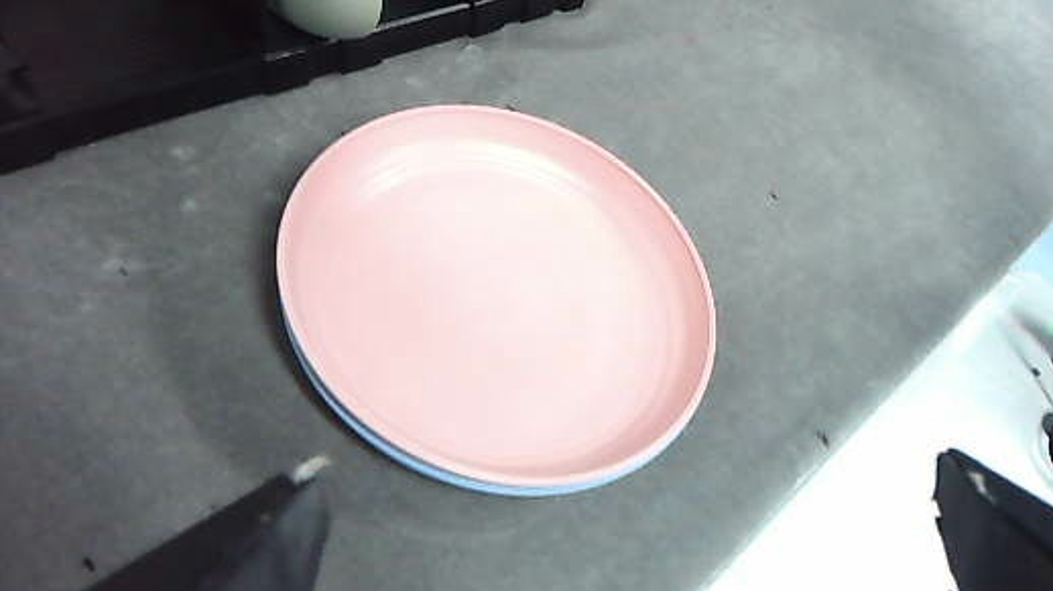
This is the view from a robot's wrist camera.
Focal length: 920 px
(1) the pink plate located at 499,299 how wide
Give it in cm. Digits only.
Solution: 19.9
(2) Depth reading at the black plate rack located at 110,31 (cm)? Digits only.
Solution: 45.0
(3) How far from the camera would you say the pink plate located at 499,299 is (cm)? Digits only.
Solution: 43.9
